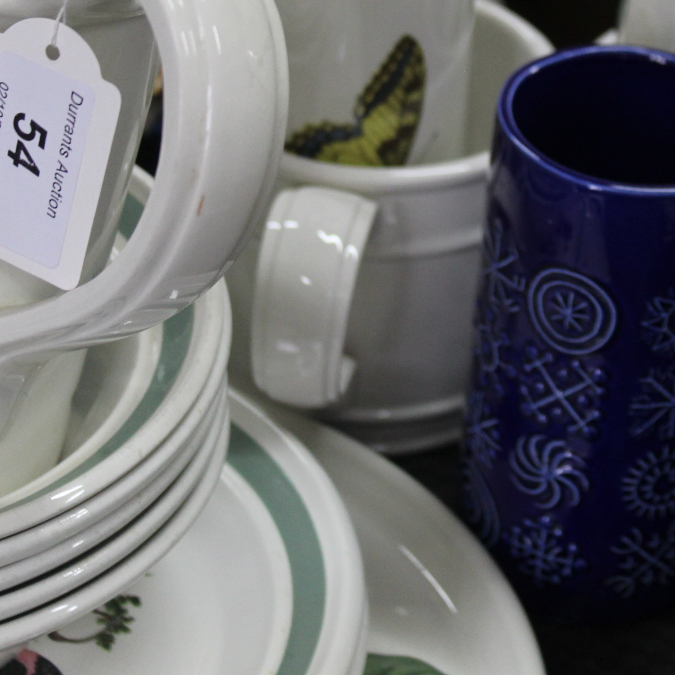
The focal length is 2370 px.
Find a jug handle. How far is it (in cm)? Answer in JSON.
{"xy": [189, 176], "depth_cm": 42.7}
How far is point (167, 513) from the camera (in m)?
0.49
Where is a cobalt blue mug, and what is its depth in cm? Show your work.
Position in the image: (610, 324)
Endpoints: (581, 617), (635, 46)
Apparent span = sqrt((635 - 581)^2 + (617 - 46)^2) = 574 px
Actual span: about 14.1 cm
Depth = focal length * actual span / apparent span = 2370 * 14.1 / 574 = 58.2 cm
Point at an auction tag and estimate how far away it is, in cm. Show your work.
Position in the image: (31, 150)
Endpoints: (24, 270), (41, 20)
Apparent span = sqrt((41 - 24)^2 + (270 - 20)^2) = 251 px
Actual span: about 4.7 cm
Depth = focal length * actual span / apparent span = 2370 * 4.7 / 251 = 44.4 cm
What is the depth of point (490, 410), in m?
0.60
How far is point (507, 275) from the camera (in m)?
0.57
